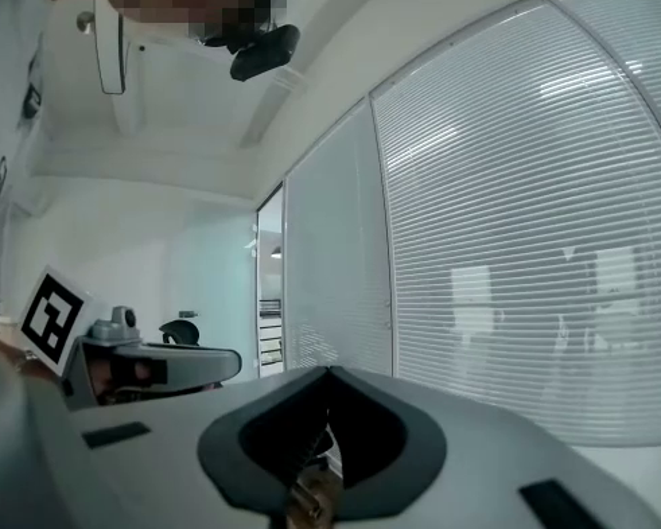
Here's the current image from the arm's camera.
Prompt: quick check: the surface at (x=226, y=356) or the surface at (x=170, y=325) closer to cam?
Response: the surface at (x=226, y=356)

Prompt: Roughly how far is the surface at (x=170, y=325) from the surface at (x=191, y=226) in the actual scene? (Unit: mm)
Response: 1625mm

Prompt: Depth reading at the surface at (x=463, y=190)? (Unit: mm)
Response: 626mm

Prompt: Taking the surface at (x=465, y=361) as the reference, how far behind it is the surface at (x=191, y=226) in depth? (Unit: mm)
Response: 1459mm

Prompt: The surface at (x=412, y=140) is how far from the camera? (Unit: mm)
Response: 807mm

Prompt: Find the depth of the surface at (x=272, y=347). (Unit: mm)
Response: 2443mm

